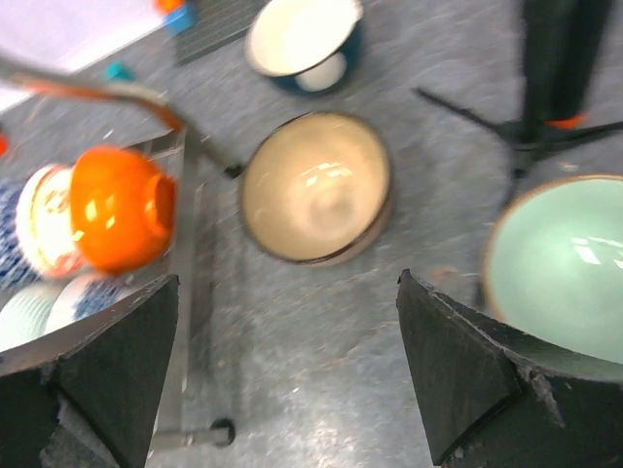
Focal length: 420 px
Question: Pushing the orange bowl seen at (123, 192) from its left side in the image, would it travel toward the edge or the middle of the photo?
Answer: the middle

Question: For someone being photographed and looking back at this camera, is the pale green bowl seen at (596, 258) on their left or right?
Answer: left

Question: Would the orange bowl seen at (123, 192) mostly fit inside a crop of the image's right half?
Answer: no

